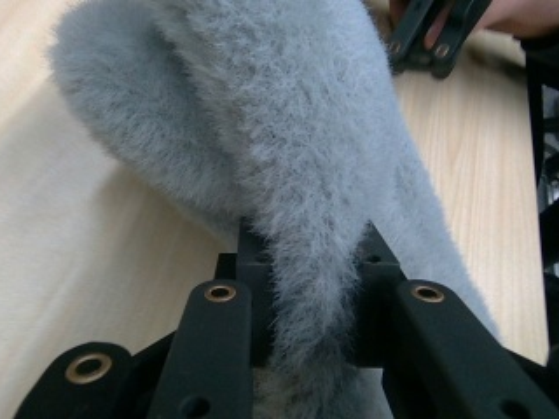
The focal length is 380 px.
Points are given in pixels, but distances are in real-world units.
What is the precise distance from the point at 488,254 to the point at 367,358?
0.171 metres

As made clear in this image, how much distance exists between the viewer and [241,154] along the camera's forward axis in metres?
0.086

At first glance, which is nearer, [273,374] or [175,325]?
[273,374]

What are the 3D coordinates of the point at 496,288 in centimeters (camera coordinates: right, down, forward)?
(12.0, 4.4, 21.2)

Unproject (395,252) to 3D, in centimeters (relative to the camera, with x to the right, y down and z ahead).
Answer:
(3.2, 1.2, 10.7)

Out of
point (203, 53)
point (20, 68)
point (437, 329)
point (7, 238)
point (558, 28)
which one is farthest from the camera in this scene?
point (558, 28)

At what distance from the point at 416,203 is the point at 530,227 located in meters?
0.171

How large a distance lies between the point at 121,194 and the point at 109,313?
5.0 cm

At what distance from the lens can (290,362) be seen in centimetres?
8.2

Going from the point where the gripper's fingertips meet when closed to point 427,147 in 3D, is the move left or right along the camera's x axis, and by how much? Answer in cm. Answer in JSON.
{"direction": "right", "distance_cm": 8.7}

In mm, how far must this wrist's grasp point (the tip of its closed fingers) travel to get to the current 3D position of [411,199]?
37

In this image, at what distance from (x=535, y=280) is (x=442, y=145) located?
0.096 metres

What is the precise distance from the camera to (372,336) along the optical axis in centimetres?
8.3

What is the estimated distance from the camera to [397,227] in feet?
0.365

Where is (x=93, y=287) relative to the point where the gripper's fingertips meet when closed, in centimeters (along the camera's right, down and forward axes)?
(-7.7, 2.2, 2.8)

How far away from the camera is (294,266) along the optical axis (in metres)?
0.083

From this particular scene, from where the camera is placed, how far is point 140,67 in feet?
0.312

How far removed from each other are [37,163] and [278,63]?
124mm

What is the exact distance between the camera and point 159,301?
148mm

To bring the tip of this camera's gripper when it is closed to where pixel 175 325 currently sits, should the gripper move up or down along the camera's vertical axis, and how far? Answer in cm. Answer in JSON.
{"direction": "down", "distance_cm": 3.8}

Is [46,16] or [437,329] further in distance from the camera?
[46,16]

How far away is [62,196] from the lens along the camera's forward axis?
152mm

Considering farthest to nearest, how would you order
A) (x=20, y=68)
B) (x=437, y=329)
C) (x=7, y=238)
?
(x=20, y=68)
(x=7, y=238)
(x=437, y=329)

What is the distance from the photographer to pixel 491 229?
230 millimetres

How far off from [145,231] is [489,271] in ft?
0.608

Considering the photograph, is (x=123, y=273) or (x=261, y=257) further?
(x=123, y=273)

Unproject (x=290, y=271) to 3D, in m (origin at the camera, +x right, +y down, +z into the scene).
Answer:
(0.002, 0.014, 0.083)
